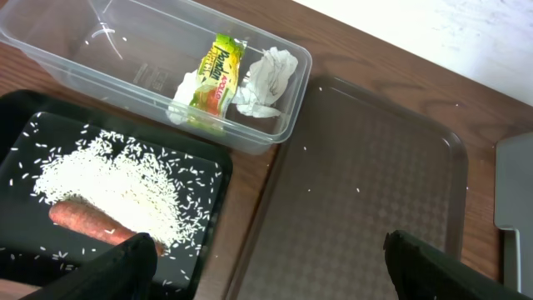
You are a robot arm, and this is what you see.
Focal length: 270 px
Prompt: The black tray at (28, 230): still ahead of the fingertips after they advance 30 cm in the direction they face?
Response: No.

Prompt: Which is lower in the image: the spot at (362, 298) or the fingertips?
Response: The spot at (362, 298).

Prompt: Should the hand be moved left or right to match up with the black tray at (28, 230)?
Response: left

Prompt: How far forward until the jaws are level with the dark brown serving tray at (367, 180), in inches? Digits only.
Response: 10.8

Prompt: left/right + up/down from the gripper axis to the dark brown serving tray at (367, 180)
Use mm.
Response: right by 149, then down by 147

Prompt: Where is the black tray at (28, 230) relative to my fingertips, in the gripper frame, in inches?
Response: left by 10.6, then down by 5.6, then forward by 6.3

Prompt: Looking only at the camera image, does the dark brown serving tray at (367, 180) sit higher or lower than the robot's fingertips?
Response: Higher.

